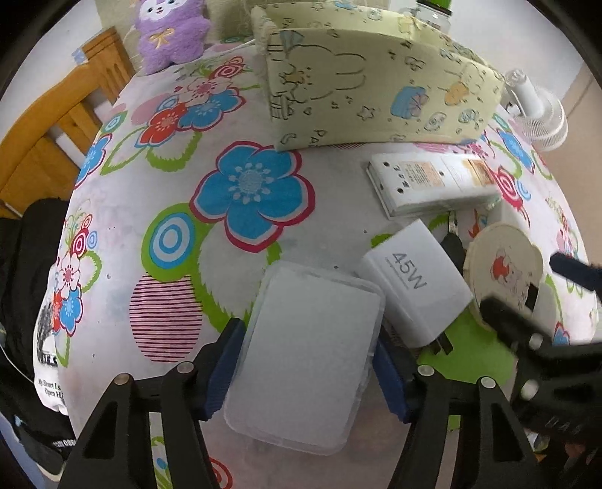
Question: I'd like to know which is nearer the camera: the spot at pixel 241,157 or the spot at pixel 300,319.
Answer: the spot at pixel 300,319

Question: How far are the spot at pixel 135,195 and the spot at pixel 140,233 from each other?
Answer: approx. 1.6 inches

Question: is the spot at pixel 398,121 nearer to camera compared to the spot at pixel 342,422
(Y/N)
Answer: N

Question: Check whether the distance from the camera to the spot at pixel 385,228 is below 10 inches. (Y/N)
Answer: Y

Question: distance from camera to the spot at pixel 135,195?
Answer: approx. 5.9 inches

Question: Depth to the spot at pixel 140,233, please.
Answer: approx. 5.4 inches

Question: Not the pixel distance, the real one: how far is the spot at pixel 385,228 from the spot at pixel 300,319?
Answer: approx. 3.3 inches

